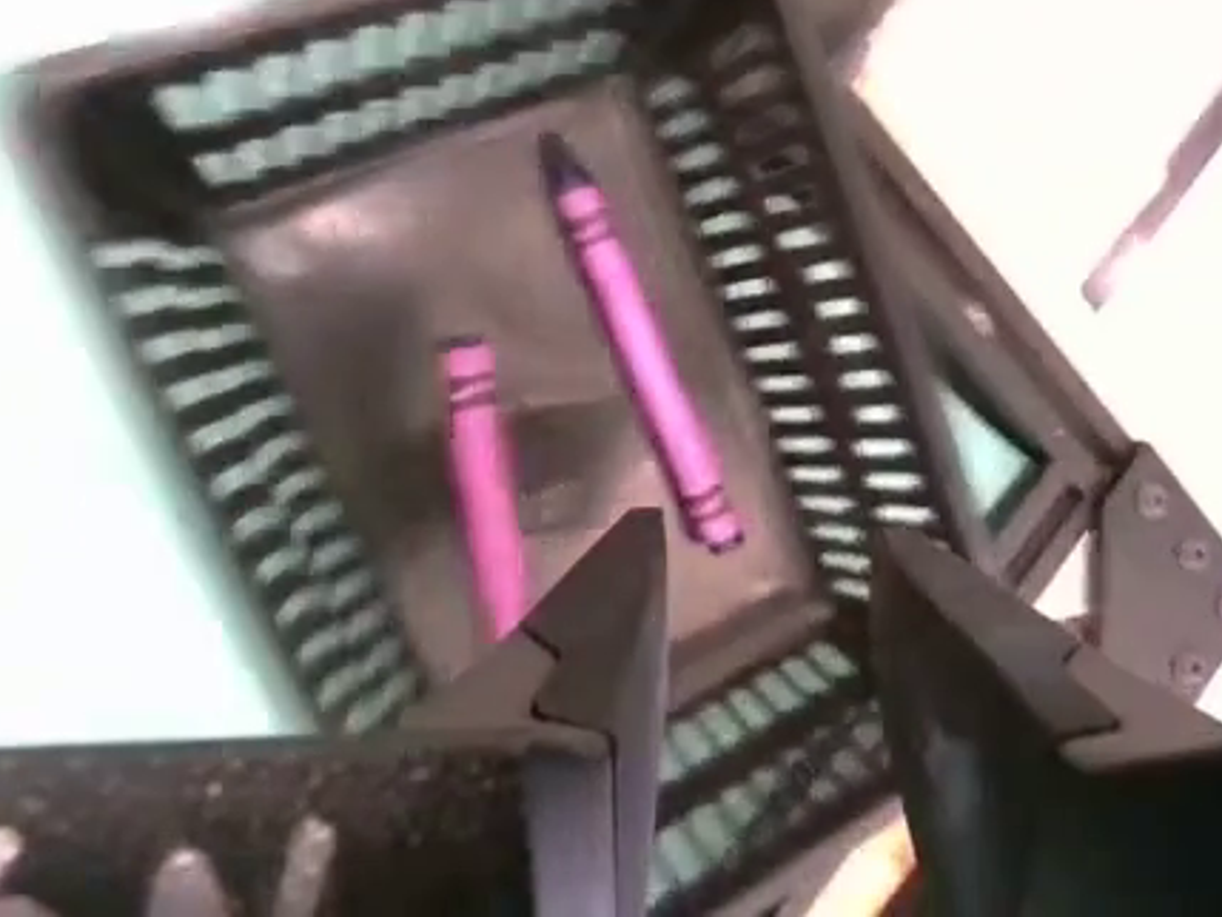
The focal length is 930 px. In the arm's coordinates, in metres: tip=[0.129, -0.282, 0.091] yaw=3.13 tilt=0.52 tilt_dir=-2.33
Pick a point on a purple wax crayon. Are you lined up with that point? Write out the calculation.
Purple wax crayon: pixel (479, 437)
Where the gripper would land: (587, 507)
Error right in the image ≈ -0.022 m
Error up in the image ≈ 0.015 m
Image right, in the arm's axes = (cos(yaw), sin(yaw)) = (cos(3.13), sin(3.13)) = (-1.000, 0.012)
Image up, in the arm's axes = (-sin(yaw), cos(yaw)) = (-0.012, -1.000)
Move = error right · image right + error up · image up = -0.022 · (-1.000, 0.012) + 0.015 · (-0.012, -1.000) = (0.022, -0.015) m
New position = tip + move = (0.129, -0.282) + (0.022, -0.015) = (0.151, -0.297) m
Length of the move = √(0.022² + (-0.015)²) = 0.027 m
Lined up (within 0.02 m)? 0.027 ≥ 0.02, so no
